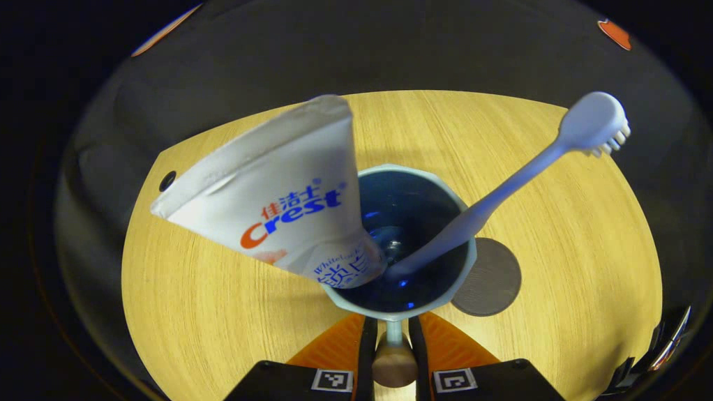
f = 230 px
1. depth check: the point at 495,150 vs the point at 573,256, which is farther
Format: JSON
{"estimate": "point at 495,150"}
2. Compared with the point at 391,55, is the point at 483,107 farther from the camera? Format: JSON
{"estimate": true}
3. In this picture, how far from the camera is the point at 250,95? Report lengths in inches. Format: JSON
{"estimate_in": 13.7}
